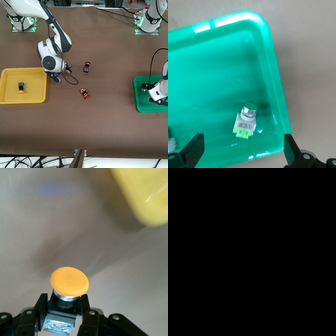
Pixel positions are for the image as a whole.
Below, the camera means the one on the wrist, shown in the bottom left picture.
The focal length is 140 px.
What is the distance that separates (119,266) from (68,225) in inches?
4.09

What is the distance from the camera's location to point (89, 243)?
7.28 inches

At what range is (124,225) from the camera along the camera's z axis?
183 mm

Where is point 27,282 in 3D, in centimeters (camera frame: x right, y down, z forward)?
(-8.2, 4.5, 19.1)

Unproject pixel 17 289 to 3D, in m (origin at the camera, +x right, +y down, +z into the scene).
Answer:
(-0.098, 0.055, 0.192)

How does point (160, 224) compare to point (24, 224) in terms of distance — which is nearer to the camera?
point (24, 224)

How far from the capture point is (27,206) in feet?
0.477

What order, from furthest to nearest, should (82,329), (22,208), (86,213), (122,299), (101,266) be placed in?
(122,299)
(101,266)
(86,213)
(22,208)
(82,329)

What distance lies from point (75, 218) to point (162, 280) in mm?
199

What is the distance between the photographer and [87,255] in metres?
0.193

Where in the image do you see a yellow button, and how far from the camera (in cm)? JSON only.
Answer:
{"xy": [69, 281], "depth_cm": 12.9}

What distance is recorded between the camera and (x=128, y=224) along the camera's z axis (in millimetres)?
184

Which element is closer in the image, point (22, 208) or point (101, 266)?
point (22, 208)

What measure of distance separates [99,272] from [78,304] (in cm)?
8.0

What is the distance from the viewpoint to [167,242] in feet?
0.702

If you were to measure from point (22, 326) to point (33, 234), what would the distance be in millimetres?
103

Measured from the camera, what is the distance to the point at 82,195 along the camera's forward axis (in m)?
0.155

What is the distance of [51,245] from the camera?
0.173 meters
